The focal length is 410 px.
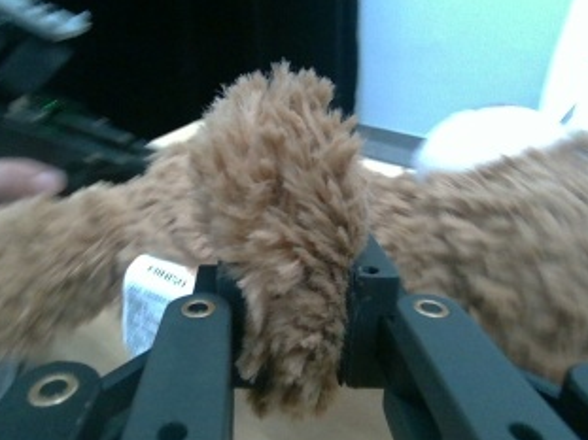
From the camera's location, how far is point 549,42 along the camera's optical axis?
153.0 centimetres

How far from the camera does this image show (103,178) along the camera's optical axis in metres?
0.232

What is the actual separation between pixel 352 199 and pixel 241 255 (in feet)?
0.082

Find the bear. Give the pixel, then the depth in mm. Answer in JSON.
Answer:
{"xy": [280, 191], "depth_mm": 82}

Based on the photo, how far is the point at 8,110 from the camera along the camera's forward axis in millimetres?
210

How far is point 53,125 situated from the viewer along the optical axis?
225 mm

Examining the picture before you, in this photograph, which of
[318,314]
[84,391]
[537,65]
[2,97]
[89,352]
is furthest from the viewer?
[537,65]

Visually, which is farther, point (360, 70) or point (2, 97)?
point (360, 70)

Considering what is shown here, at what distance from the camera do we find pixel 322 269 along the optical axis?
79 millimetres

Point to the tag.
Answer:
(150,301)

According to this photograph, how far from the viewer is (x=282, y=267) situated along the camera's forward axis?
0.076 m

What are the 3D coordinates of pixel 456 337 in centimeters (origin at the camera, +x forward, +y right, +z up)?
(6.7, 2.5, -1.8)

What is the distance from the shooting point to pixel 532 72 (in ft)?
5.233

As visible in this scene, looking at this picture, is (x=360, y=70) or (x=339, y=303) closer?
(x=339, y=303)

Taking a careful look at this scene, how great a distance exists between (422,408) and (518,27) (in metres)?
1.817

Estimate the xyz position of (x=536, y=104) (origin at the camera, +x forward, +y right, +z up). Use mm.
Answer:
(1641, 909, 437)

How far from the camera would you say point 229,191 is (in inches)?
3.22

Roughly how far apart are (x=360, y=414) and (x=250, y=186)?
21.6cm

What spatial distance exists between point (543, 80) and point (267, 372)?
1.848 meters
